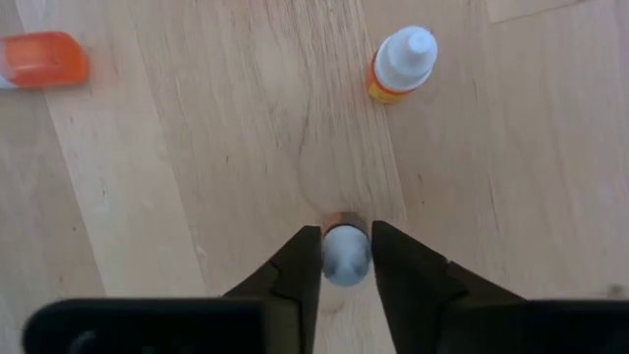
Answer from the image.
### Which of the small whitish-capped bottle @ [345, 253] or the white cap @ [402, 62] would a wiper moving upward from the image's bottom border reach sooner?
The small whitish-capped bottle

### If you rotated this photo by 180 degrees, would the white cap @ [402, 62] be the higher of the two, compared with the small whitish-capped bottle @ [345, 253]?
No

